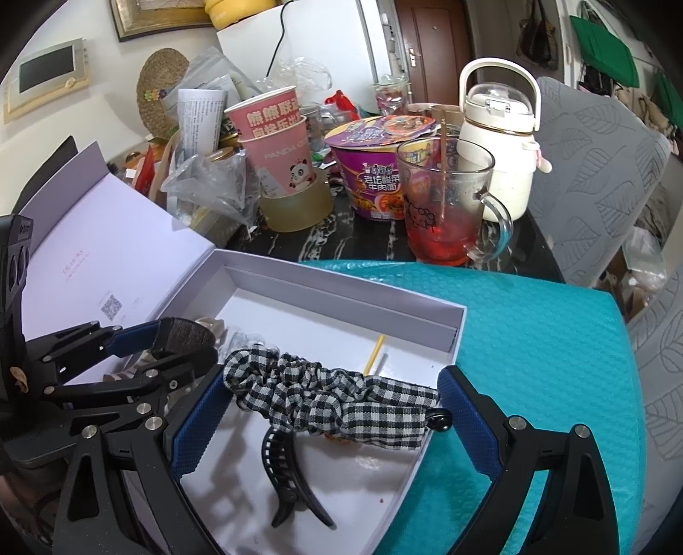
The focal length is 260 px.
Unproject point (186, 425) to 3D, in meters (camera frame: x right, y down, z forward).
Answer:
(-0.048, 0.044, 0.067)

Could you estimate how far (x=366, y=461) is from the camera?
0.141 metres

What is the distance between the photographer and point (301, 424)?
9.2 centimetres

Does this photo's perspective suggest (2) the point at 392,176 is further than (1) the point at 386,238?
No

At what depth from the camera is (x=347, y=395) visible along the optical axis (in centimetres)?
9.8

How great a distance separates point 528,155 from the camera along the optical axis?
19.3 cm

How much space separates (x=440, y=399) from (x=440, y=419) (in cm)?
1.6

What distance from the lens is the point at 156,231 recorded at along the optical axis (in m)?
0.215

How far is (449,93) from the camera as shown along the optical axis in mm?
2498

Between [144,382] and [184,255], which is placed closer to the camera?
[144,382]

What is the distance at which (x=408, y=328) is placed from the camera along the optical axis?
0.178 m

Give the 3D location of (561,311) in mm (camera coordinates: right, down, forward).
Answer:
(193, 17, 164)

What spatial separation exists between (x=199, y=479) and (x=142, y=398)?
115mm

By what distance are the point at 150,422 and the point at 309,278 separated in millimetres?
146

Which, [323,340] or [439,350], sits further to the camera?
[323,340]

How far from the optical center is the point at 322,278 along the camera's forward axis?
184 mm

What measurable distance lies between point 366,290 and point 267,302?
0.371 ft
